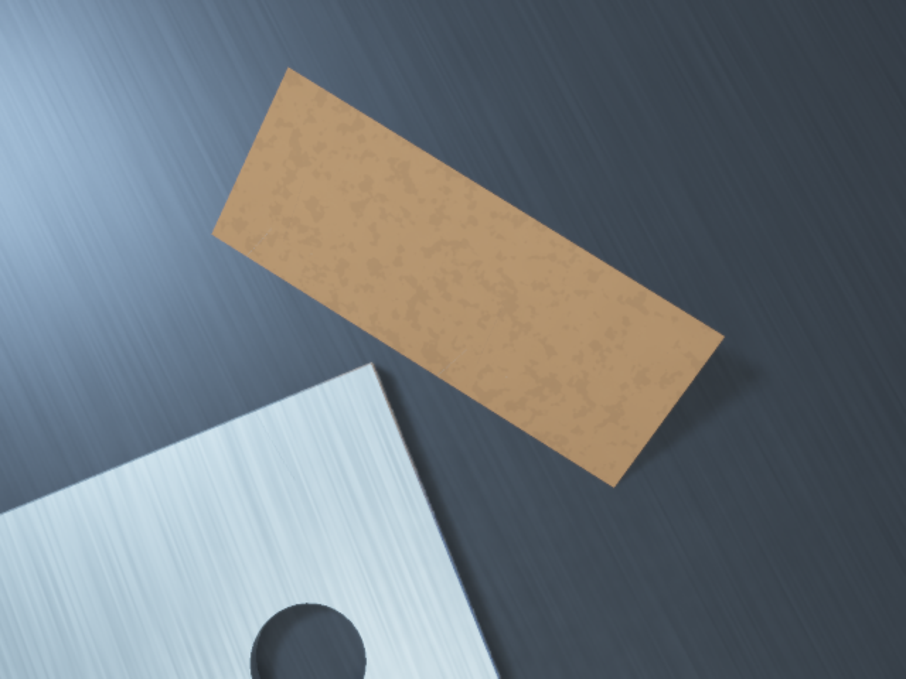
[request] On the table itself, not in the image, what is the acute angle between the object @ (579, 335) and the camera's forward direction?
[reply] 59°
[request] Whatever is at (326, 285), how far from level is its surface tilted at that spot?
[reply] 27°
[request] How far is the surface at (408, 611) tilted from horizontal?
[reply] 0°
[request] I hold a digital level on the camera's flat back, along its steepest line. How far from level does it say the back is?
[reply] 5°
